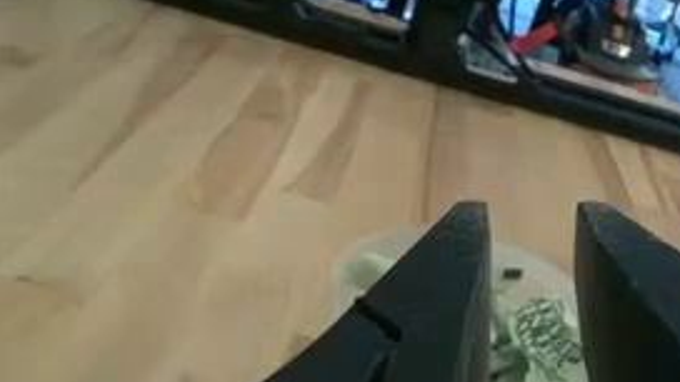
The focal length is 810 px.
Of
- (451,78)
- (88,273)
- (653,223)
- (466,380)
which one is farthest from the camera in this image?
(451,78)

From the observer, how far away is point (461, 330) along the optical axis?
0.235 ft

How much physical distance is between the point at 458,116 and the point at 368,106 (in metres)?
0.08

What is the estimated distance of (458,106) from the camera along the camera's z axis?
2.340ft

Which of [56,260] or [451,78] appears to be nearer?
[56,260]

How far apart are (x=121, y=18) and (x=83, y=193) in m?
0.28

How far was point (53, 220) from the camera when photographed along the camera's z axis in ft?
1.39

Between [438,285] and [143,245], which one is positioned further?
[143,245]

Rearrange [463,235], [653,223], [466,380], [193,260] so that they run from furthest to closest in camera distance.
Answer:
[653,223]
[193,260]
[463,235]
[466,380]

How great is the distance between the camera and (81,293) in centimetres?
38.0

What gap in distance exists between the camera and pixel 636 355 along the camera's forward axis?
0.08m

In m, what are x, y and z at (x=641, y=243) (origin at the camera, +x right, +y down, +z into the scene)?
(0.034, 0.006, 0.089)

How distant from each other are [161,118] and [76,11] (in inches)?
7.62

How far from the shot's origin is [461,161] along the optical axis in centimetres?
60.6

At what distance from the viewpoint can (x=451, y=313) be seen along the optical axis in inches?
2.95

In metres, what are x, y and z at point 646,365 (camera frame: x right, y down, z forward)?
(0.029, 0.017, 0.076)

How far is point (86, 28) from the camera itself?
65.8 cm

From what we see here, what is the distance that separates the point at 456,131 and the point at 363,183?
5.93 inches

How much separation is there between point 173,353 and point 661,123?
571 mm

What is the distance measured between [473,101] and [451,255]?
66.5cm

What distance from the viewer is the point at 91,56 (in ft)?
2.00

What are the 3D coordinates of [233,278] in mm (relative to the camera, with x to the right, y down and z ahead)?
(-49, 41, 413)

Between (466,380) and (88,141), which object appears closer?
(466,380)
